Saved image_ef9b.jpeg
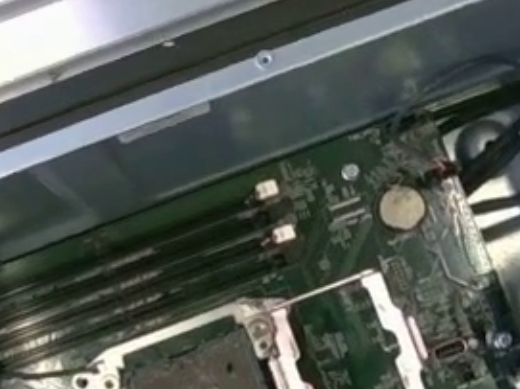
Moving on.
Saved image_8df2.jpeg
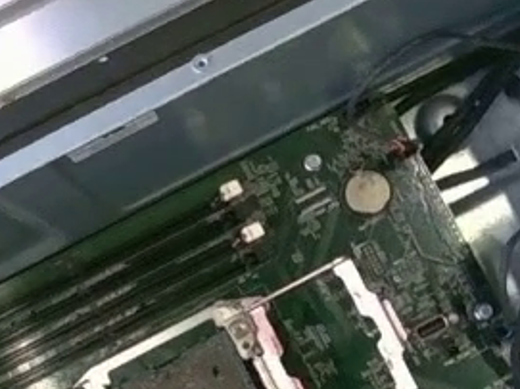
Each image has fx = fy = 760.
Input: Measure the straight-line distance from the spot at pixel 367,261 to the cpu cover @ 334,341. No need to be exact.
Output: ~39 millimeters
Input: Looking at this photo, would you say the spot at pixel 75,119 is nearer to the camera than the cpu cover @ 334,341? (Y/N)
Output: Y
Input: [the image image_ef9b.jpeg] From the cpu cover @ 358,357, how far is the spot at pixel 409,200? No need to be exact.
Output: Around 73 millimeters.
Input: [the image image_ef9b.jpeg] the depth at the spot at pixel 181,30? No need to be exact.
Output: I'd estimate 383 millimeters.
